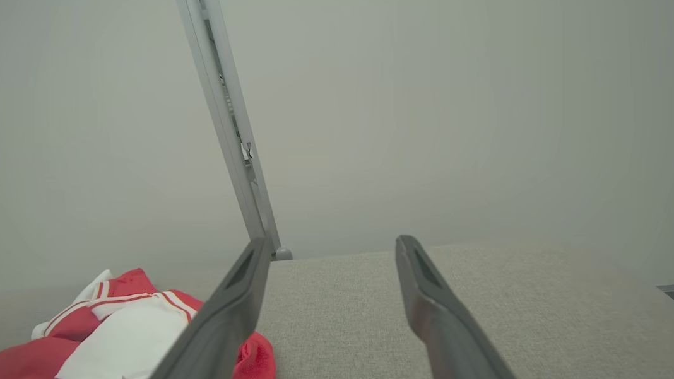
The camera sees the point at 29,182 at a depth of 71.5 cm.
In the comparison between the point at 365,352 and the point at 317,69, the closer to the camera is the point at 365,352.
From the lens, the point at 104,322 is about 26.7 cm away.
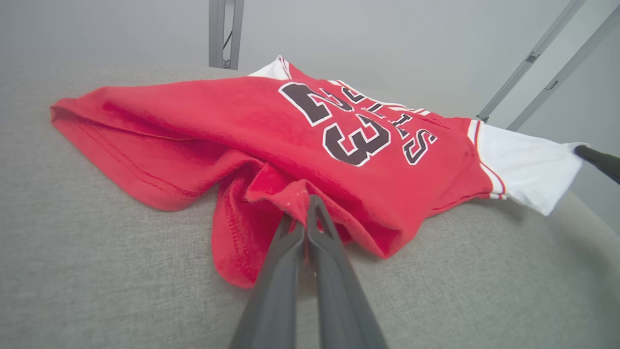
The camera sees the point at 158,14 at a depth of 45.4 cm.
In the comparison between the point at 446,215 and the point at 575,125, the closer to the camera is the point at 446,215.
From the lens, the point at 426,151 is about 22.9 cm away.
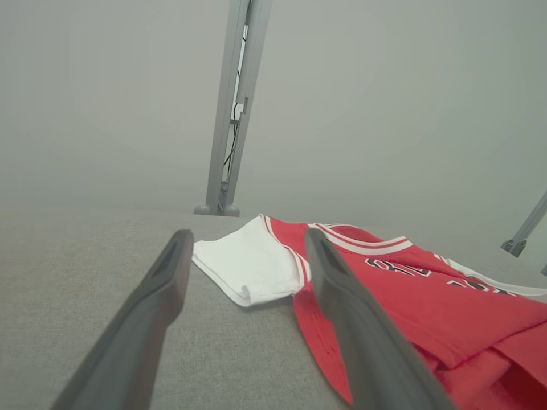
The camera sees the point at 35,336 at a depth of 17.4 cm.
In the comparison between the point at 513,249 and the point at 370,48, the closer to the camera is the point at 370,48.
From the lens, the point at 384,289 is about 25.4 cm away.
